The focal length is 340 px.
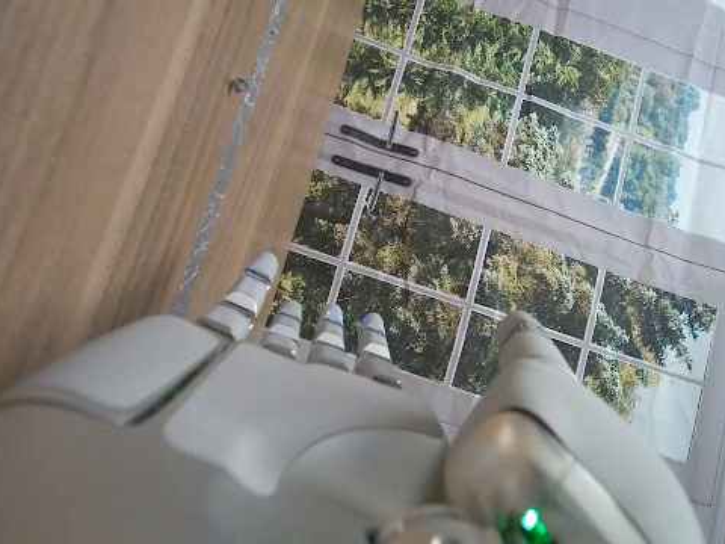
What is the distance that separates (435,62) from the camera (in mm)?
550

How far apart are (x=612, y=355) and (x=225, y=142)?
58.5cm

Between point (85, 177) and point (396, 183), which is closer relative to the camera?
point (85, 177)

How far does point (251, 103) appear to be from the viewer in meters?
0.258

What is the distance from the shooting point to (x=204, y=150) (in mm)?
212

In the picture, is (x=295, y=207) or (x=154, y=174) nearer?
(x=154, y=174)

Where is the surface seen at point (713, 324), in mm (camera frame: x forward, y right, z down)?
(501, 565, 78)

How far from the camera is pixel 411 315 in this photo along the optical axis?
497mm

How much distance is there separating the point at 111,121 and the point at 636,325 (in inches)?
25.93

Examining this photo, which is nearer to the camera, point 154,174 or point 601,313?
point 154,174

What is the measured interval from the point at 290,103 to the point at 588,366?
1.743 ft

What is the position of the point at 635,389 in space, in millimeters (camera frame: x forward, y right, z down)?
(492, 426, 169)

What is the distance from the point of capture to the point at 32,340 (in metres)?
0.133

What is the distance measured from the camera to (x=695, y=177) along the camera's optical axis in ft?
1.738

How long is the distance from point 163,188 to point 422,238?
379mm

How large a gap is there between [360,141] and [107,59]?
1.383 feet

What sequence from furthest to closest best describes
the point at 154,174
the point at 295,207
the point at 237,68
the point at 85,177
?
the point at 295,207
the point at 237,68
the point at 154,174
the point at 85,177

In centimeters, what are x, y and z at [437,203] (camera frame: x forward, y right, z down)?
(51.5, 11.7, -9.7)

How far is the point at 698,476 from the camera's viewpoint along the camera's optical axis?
475 mm

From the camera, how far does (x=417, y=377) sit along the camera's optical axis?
48.7 cm

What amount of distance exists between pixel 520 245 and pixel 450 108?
23.1 cm

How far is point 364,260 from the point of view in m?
0.506

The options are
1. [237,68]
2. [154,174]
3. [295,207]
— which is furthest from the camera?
[295,207]
